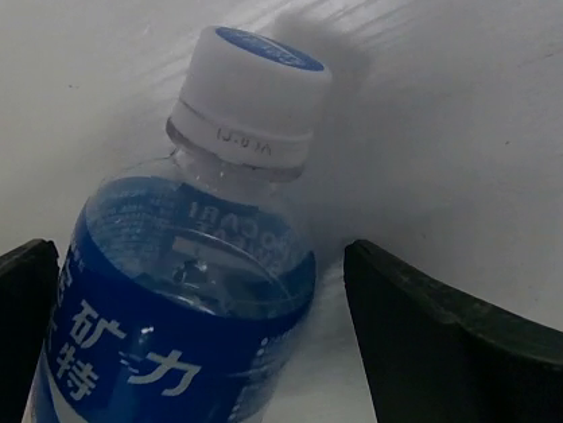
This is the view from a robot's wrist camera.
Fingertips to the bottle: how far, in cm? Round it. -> 4
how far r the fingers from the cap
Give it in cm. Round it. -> 5
